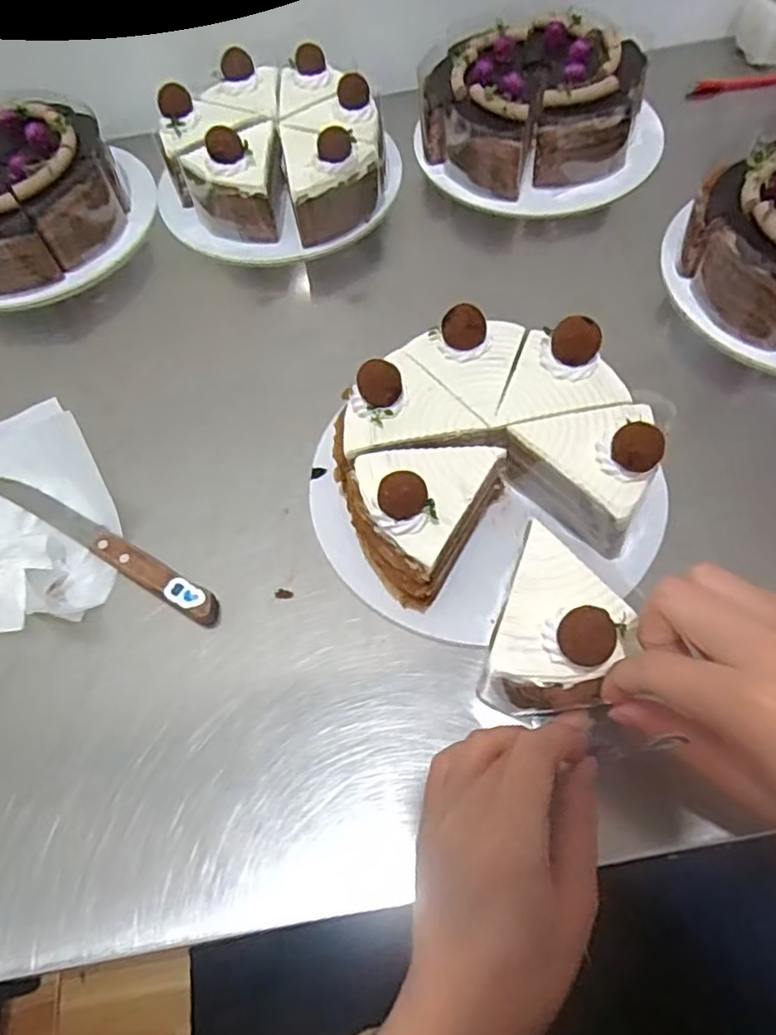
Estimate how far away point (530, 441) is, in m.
0.332
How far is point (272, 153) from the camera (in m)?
0.488
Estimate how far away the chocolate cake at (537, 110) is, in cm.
53.4
